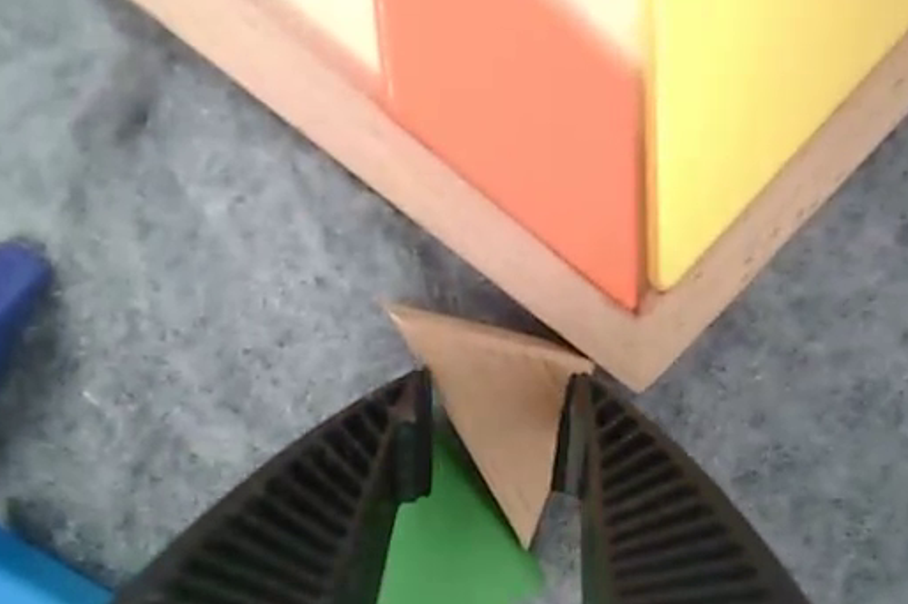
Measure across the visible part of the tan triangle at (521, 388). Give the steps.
True size ≈ 2.2 cm
Opposite edges: (455, 427), (578, 355)
Size in pixels = √((578 − 455)² + (427 − 355)²) = 143 px
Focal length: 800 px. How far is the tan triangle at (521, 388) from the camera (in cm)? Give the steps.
Distance = focal length × true size ÷ size in pixels = 800 × 2.2 ÷ 143 = 12.3 cm
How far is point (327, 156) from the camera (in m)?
0.121
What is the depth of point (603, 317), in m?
0.126
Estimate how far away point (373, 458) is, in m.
0.106
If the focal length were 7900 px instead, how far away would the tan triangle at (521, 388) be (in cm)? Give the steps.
Distance = focal length × true size ÷ size in pixels = 7900 × 2.2 ÷ 143 = 121.5 cm
